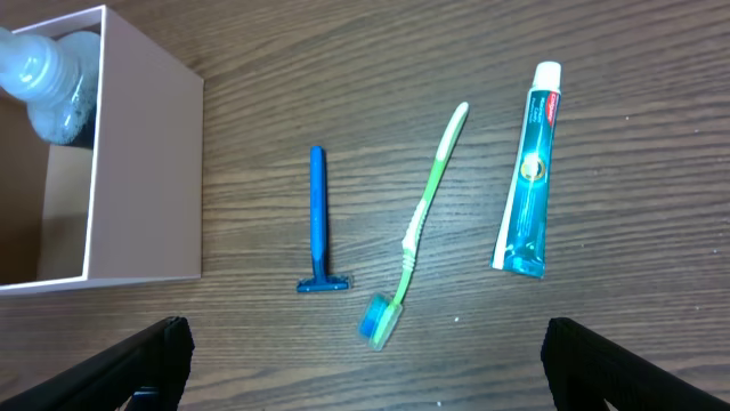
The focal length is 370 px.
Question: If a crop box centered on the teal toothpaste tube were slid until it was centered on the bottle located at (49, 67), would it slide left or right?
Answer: left

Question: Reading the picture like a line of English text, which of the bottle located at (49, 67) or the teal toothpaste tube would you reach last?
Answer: the teal toothpaste tube

